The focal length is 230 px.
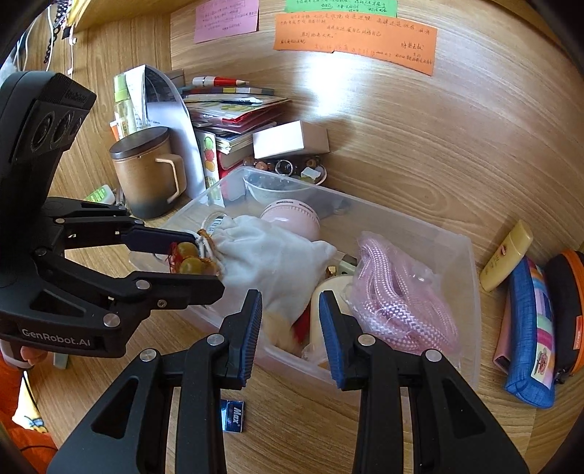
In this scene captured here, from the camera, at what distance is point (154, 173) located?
0.244 meters

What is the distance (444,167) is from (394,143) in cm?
7.1

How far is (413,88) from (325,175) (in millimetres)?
160

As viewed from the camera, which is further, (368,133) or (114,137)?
(114,137)

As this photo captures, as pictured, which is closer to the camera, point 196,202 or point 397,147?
point 196,202

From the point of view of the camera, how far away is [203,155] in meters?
0.263

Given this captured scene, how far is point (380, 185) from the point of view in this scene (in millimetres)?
279

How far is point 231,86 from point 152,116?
13.0cm

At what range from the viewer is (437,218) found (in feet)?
0.835

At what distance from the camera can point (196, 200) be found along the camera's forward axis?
19.6 centimetres

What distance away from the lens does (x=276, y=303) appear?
6.08 inches

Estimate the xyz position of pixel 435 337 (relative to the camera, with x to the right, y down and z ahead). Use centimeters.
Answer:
(6.9, 4.4, 8.2)

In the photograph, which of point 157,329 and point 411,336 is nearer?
point 411,336

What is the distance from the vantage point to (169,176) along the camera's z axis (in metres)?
0.266

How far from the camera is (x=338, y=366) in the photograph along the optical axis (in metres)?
0.069

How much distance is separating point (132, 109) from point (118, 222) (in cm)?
25.4

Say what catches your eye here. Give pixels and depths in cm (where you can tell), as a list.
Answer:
- orange-trimmed case [569,306]
- yellow tube [507,255]
- cream cup [317,323]
- brown mug [150,175]: 24.2 cm
- white box [288,140]: 23.5 cm
- blue pouch [533,328]

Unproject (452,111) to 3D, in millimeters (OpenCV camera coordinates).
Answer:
(184, -147, 169)
